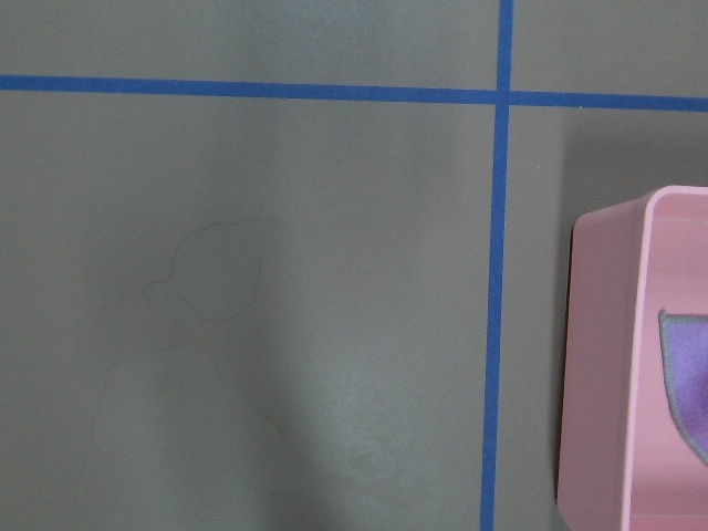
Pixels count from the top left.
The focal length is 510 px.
Prompt: Checking: how far is pixel [181, 434] from pixel [604, 64]? [millimeters] A rough figure will do. Return JSON.
Response: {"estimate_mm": 400}

Prompt: Under 300mm from the camera, pixel [322, 312]? Return JSON.
Response: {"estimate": false}

Prompt: How far from the camera would you say pixel [448, 357] is? [millimeters] A rough figure will do. Return JSON.
Response: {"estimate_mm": 370}

Prompt: what is distance of pixel [312, 167] to the camera
[millimeters] A rough figure will do. Return JSON.
Response: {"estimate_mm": 360}

Prompt: camera to pixel [297, 323] distance pls
[millimeters] A rough figure will do. Return JSON.
Response: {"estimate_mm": 364}

Prompt: How far off is pixel [604, 64] from whoever took this picture? [millimeters] A rough figure will do. Return JSON.
Response: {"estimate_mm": 364}

